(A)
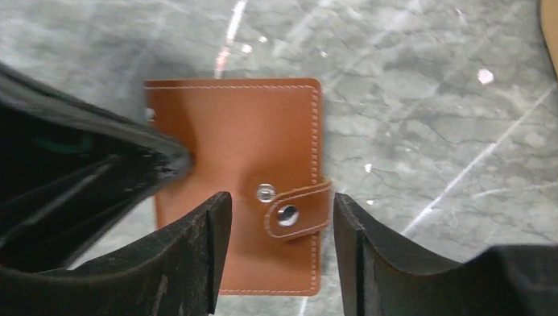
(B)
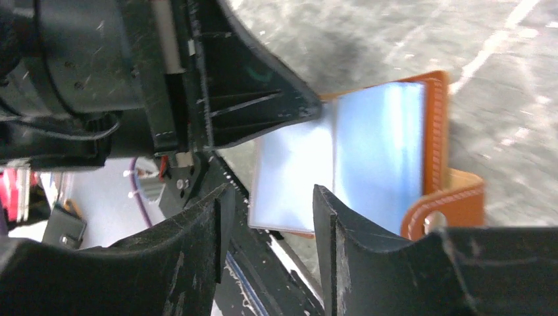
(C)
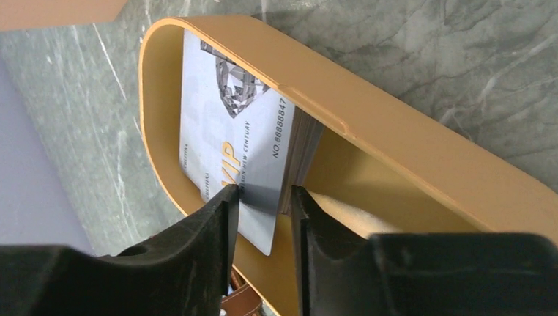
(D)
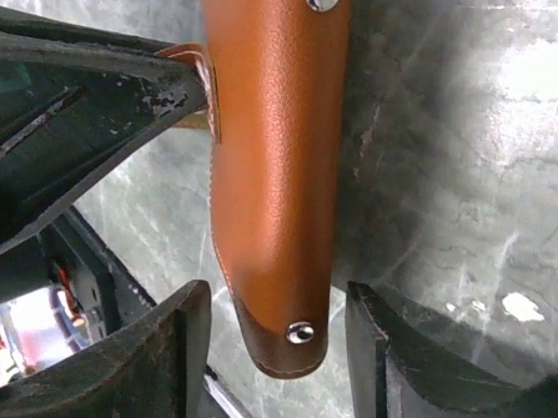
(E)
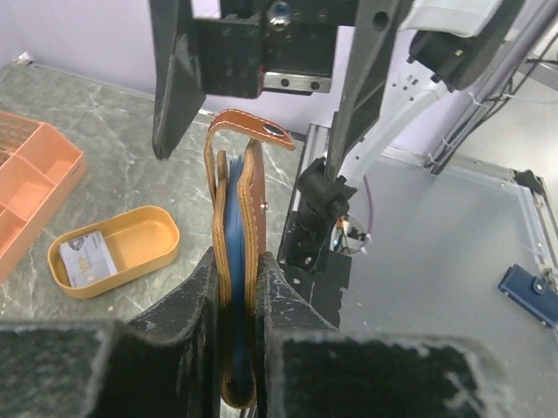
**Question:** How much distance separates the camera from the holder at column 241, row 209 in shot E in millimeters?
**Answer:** I'd say 124 millimetres.

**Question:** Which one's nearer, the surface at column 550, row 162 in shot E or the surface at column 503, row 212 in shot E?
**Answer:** Pretty sure it's the surface at column 503, row 212 in shot E.

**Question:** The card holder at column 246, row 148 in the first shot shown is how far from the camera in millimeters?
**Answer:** Roughly 157 millimetres from the viewpoint.

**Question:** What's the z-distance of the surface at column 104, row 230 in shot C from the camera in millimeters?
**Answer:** Roughly 532 millimetres.

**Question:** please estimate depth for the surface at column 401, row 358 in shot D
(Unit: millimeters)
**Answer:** Close to 87 millimetres.

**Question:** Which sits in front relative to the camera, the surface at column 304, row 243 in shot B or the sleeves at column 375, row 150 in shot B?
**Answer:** It's the sleeves at column 375, row 150 in shot B.

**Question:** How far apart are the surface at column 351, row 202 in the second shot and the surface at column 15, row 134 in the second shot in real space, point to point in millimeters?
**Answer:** It comes to 264 millimetres.

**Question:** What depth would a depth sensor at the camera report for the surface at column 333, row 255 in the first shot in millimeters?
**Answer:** It's about 181 millimetres away.

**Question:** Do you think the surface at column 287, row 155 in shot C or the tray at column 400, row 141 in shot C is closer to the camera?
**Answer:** Pretty sure it's the tray at column 400, row 141 in shot C.

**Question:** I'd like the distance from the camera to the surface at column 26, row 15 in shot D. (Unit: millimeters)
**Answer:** 160 millimetres or so.

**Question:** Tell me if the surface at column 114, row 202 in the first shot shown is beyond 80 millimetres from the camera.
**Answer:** Yes.

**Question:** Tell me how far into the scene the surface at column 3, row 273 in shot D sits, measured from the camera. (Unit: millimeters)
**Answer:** Approximately 359 millimetres.

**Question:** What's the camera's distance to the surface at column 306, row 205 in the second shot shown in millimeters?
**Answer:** Looks like 201 millimetres.

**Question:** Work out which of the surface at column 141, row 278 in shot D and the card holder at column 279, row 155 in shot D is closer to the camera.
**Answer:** The nearer one is the card holder at column 279, row 155 in shot D.

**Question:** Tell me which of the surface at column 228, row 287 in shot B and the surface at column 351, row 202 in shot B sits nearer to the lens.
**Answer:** The surface at column 351, row 202 in shot B is closer.

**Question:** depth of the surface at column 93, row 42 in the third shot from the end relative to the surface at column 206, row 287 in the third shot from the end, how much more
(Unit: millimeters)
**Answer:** The gap is 207 millimetres.

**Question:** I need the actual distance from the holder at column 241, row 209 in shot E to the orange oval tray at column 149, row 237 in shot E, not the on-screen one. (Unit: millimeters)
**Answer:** My estimate is 541 millimetres.

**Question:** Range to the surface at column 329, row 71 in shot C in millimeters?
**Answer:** Estimated at 109 millimetres.

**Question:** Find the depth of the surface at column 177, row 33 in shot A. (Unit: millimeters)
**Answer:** 166 millimetres.

